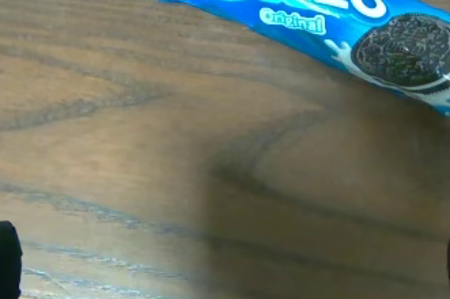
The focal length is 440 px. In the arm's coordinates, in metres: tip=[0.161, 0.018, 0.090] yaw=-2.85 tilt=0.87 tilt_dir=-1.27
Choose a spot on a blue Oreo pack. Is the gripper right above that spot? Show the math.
Blue Oreo pack: at (341, 12)
Going straight down, the gripper lands at: (228, 277)
Gap right in the image ~ 0.048 m
Gap up in the image ~ 0.105 m
Image right, in the arm's axes = (cos(yaw), sin(yaw)) = (cos(-2.85), sin(-2.85)) = (-0.958, -0.287)
Image up, in the arm's axes = (-sin(yaw), cos(yaw)) = (0.287, -0.958)
Move = gap right * image right + gap up * image up = 0.048 * (-0.958, -0.287) + 0.105 * (0.287, -0.958) = (-0.016, -0.114) m
Target = tip + move = (0.161, 0.018) + (-0.016, -0.114) = (0.145, -0.096) m
Length of the move = sqrt((-0.016)**2 + (-0.114)**2) = 0.115 m
Lined up (within 0.02 m)? 0.115 >= 0.02, so no
